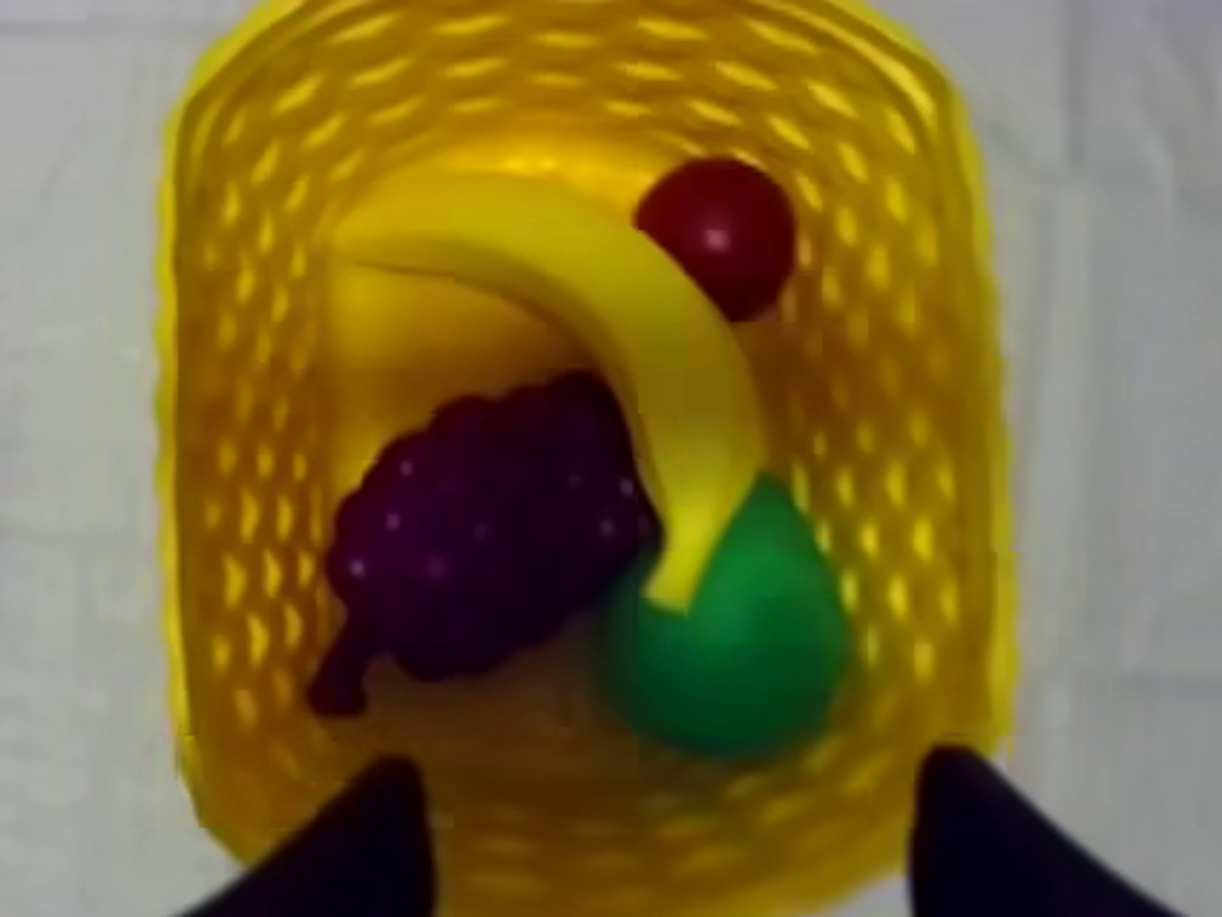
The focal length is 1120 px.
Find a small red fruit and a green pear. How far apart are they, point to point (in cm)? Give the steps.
Small red fruit: pixel (717, 228), depth ≈ 30.0 cm
Green pear: pixel (728, 648), depth ≈ 27.3 cm
Gap in the image plane ≈ 11.2 cm
Depth gap = 30.0 - 27.3 = 2.7 cm
Total distance = √(gap in the image plane² + depth gap²) = √(11.2² + 2.7²) = 11.5 cm
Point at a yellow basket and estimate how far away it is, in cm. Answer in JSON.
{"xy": [222, 432], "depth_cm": 22.8}
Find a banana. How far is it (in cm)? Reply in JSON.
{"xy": [611, 300], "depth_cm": 26.6}
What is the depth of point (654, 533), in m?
0.281
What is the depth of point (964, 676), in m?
0.251
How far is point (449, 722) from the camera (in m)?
0.300
